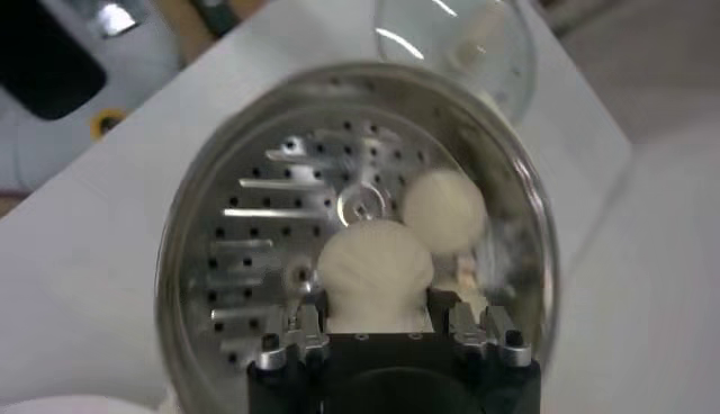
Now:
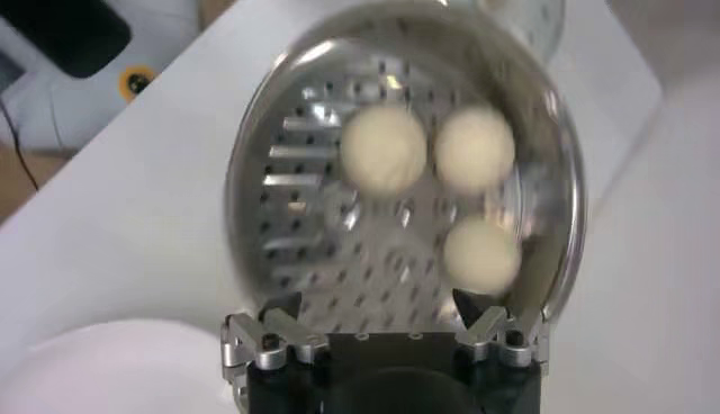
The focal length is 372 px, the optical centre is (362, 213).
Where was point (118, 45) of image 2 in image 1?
[92, 89]
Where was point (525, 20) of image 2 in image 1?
[498, 79]
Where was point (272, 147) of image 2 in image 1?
[225, 210]
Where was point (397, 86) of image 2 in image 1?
[363, 145]
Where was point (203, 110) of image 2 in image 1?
[162, 162]
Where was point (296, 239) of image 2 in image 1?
[247, 309]
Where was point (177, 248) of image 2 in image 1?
[123, 310]
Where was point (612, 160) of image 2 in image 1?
[587, 215]
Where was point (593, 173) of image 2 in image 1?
[569, 228]
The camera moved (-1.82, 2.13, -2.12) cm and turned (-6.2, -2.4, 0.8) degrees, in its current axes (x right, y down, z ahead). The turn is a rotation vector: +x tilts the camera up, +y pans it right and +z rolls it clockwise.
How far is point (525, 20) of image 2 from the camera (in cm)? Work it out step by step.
Same point in image 1: (498, 79)
Lens distortion: small
Without the rotation = (498, 79) rotated by (6.2, 2.4, -0.8) degrees = (521, 27)
Disparity in y = 27 - 20 = 7 px, too small to triangulate
Estimated depth ≈ 56.8 cm
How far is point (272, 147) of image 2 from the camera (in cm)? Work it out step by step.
Same point in image 1: (225, 210)
Lens distortion: small
Without the rotation = (225, 210) rotated by (6.2, 2.4, -0.8) degrees = (241, 172)
Disparity in x = 241 - 272 = -31 px
Pixels from centre = 241 - 362 = -121 px
Depth = (focal length * move right - pixels from centre * move ahead) / disparity = (372 * (-1.82) - (-121) * (-2.12)) / (-31) = (-677.04 - 256.52) / (-31) = -933.56 / (-31) = 30.1 cm
